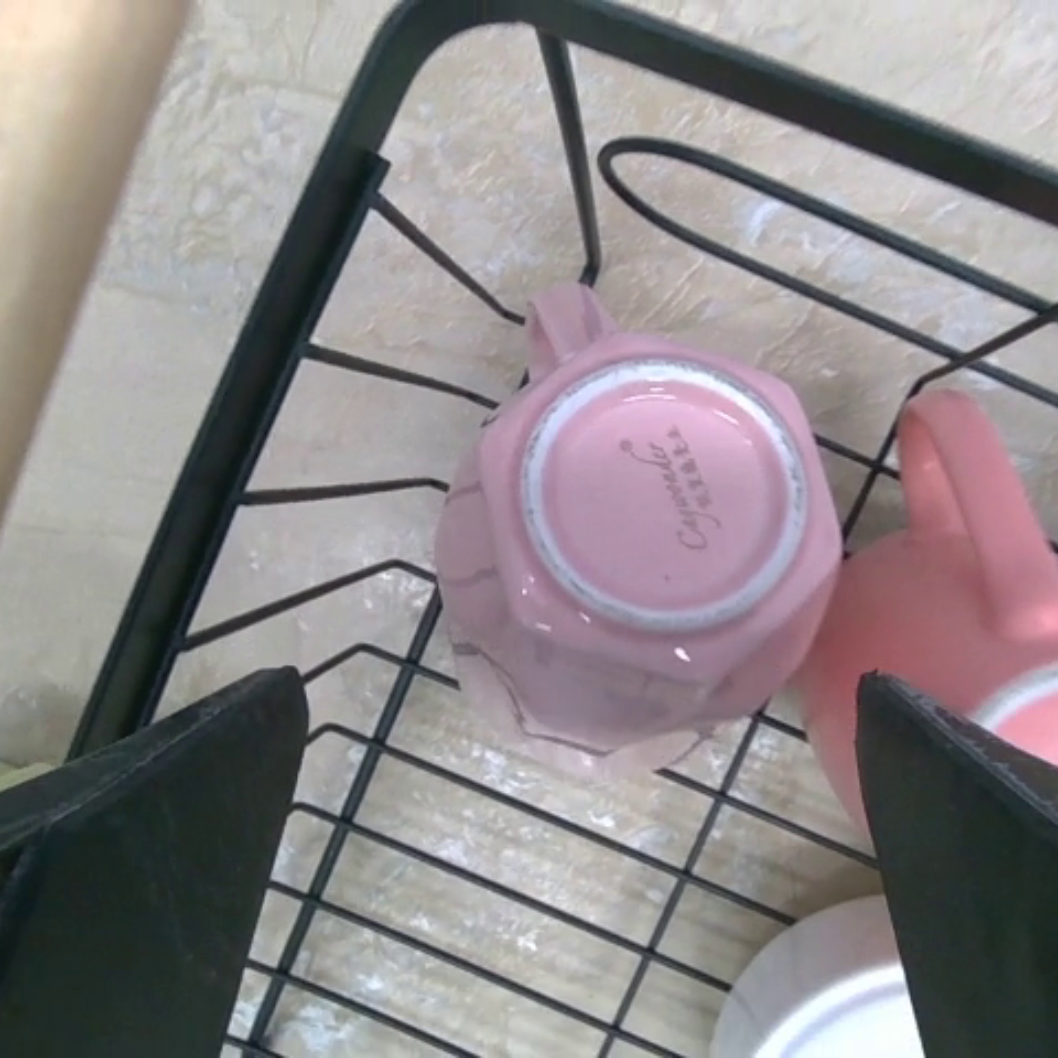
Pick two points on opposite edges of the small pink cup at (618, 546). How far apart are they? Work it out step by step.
True span ≈ 6.8 cm
Opposite edges: (457, 474), (813, 634)
Apparent span = √((813 − 457)² + (634 − 474)²) = 390 px
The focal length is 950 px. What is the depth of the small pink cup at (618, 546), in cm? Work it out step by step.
Distance from the camera = focal length × true span / apparent span = 950 × 6.8 / 390 = 16.6 cm
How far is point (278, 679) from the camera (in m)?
0.138
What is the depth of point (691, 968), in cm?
29.0
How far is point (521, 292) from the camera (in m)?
0.290
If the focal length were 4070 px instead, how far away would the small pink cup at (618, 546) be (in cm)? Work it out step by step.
Distance from the camera = focal length × true span / apparent span = 4070 × 6.8 / 390 = 71.0 cm
